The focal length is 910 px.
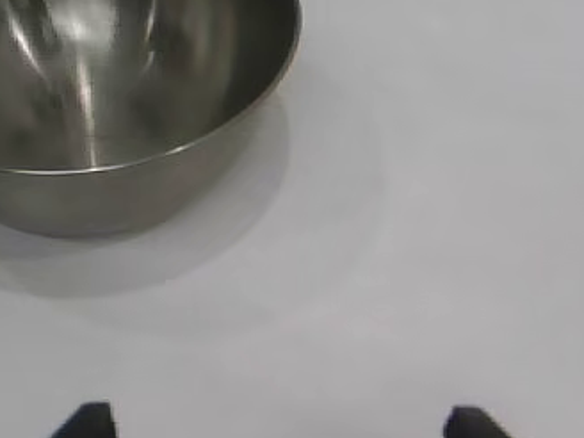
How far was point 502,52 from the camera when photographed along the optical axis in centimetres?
55.8

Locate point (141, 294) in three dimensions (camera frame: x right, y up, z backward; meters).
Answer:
(-0.069, -0.035, -0.417)

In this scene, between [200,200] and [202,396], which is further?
[200,200]

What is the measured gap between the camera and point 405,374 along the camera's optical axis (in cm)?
40.0

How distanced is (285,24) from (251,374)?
0.168m

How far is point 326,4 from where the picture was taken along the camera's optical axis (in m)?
0.575

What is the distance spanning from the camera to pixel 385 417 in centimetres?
38.6

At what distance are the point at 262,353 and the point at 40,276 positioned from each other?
10.9cm

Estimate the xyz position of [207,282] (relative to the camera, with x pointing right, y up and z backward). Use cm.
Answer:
(-4.0, -3.0, -42.5)

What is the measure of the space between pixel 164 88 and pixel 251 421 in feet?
0.672

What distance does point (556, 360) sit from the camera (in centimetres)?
41.2

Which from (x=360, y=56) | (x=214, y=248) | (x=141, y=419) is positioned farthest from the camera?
(x=360, y=56)

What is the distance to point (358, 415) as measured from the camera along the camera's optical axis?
1.264 ft

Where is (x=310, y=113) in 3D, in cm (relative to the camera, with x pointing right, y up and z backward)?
(1.0, 5.9, -50.8)

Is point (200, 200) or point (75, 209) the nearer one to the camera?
point (75, 209)

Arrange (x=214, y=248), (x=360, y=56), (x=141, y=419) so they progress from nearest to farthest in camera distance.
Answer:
(x=141, y=419) → (x=214, y=248) → (x=360, y=56)

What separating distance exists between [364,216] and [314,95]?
0.093 metres

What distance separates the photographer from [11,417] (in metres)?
0.372

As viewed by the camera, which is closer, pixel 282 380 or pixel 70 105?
pixel 282 380

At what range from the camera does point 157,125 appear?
487mm

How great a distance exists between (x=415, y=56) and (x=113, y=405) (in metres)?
0.286

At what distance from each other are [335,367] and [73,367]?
113 millimetres

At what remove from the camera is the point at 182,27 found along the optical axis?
504 mm
